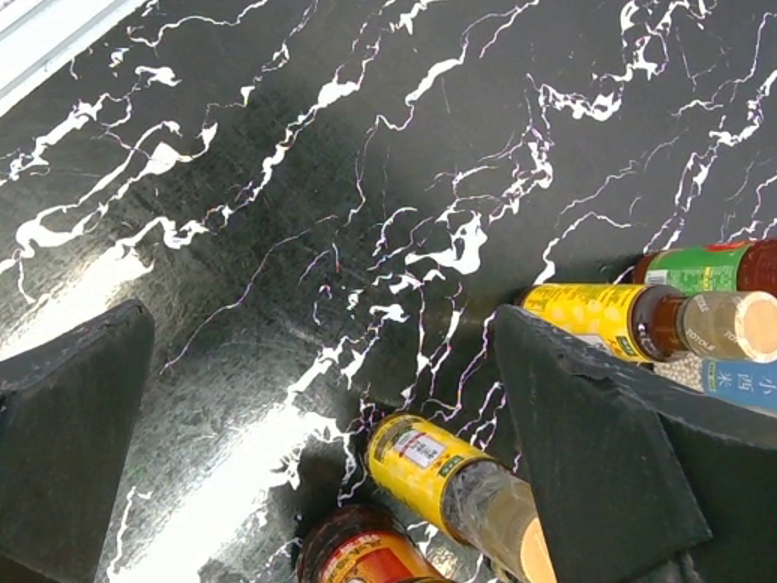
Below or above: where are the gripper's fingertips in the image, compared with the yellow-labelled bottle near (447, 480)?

In the image, the gripper's fingertips are above the yellow-labelled bottle near (447, 480).

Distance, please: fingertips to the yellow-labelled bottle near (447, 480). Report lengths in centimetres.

Around 13.0 centimetres, I'd say.

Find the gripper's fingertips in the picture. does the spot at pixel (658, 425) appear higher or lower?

The spot at pixel (658, 425) is lower in the picture.

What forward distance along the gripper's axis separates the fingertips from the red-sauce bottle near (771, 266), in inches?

Still 4.1 inches.

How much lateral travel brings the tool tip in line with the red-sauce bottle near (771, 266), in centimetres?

About 22.7 centimetres right, I think.

